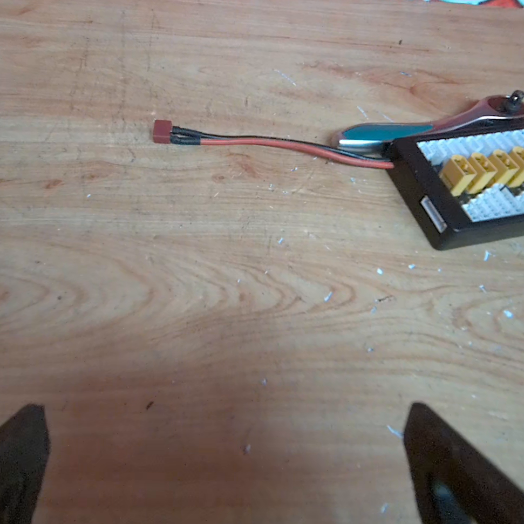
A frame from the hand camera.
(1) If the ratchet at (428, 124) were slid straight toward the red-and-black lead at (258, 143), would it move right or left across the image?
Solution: left
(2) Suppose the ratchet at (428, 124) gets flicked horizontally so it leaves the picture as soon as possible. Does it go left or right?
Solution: right
